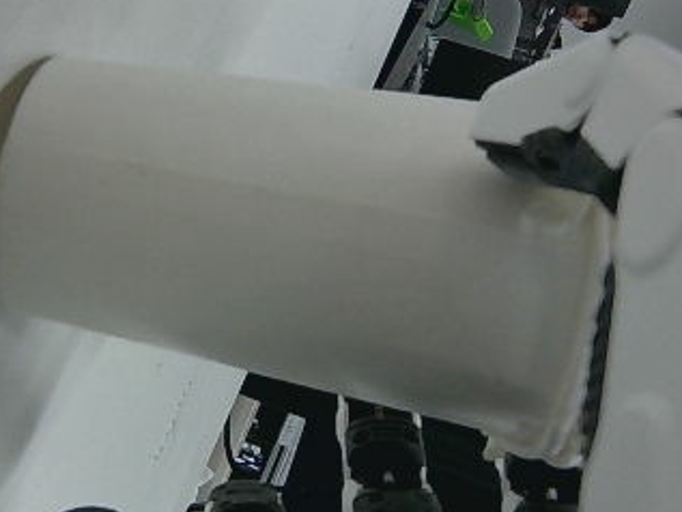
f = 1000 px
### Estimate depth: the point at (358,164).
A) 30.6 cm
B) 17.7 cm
B)

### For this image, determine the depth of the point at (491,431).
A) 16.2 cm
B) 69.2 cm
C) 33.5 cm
A)

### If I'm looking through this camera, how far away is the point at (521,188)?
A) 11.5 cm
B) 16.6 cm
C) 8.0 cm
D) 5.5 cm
B)

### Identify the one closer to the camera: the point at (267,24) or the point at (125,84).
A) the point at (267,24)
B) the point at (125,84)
B)

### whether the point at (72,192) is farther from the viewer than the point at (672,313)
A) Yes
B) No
A)

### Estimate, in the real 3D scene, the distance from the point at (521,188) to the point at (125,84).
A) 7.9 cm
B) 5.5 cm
A)

